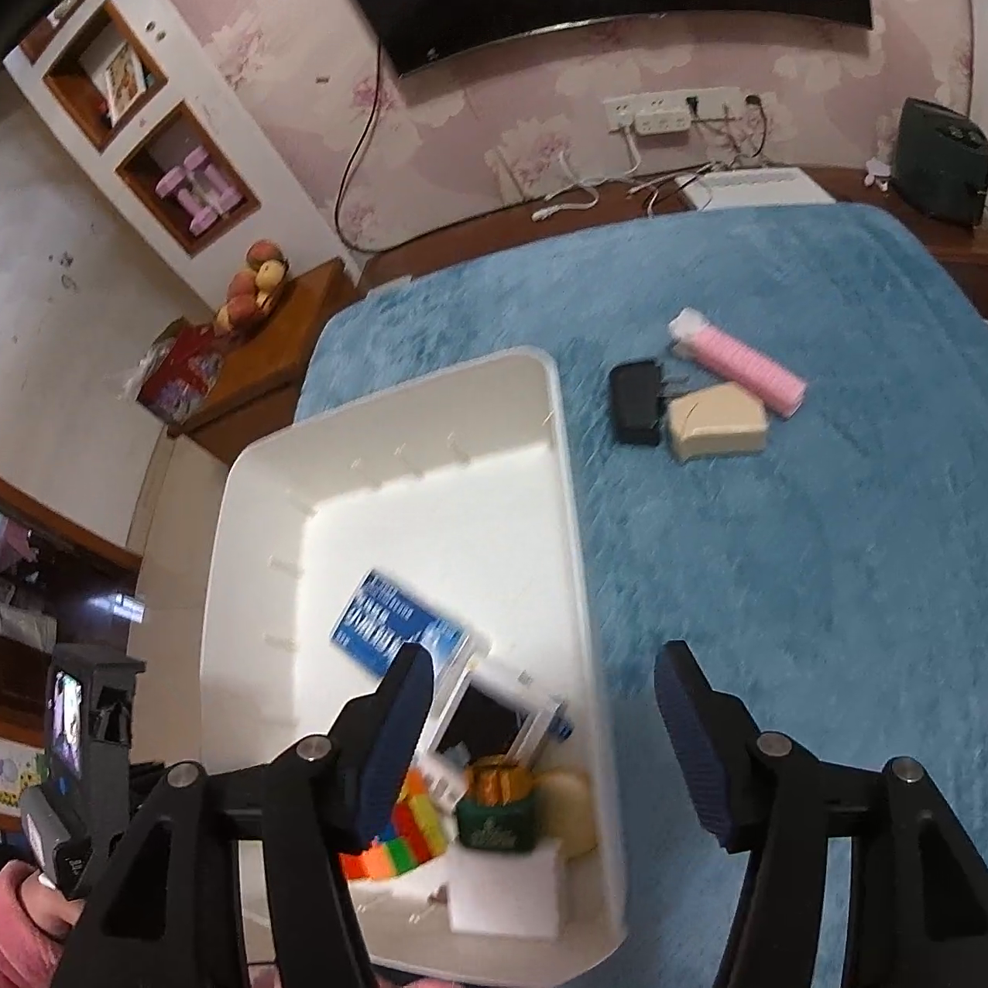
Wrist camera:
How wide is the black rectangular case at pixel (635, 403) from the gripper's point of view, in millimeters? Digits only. 37
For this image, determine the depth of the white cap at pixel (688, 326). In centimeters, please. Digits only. 30.5
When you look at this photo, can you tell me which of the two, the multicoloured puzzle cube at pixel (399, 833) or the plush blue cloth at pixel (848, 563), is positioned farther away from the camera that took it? plush blue cloth
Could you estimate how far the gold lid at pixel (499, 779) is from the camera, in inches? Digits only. 7.9
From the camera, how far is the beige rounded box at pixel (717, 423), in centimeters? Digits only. 27.3
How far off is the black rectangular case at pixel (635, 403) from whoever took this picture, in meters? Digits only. 0.296
